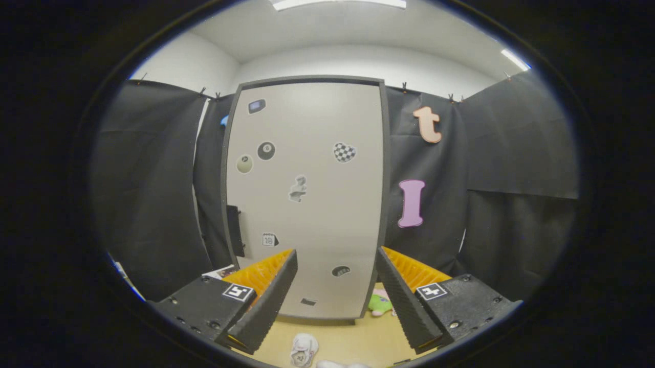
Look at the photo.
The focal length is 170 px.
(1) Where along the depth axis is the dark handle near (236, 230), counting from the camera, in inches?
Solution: About 13.9in.
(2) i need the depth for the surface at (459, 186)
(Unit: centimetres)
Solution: Somewhere near 80.3cm.
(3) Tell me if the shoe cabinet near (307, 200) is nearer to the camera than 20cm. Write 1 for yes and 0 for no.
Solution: 0
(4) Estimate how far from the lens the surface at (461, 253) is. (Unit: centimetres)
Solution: It's roughly 70.8cm from the lens.
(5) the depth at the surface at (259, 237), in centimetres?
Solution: 36.2cm.
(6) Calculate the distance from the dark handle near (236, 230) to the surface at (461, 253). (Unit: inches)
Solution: It comes to 46.8in.
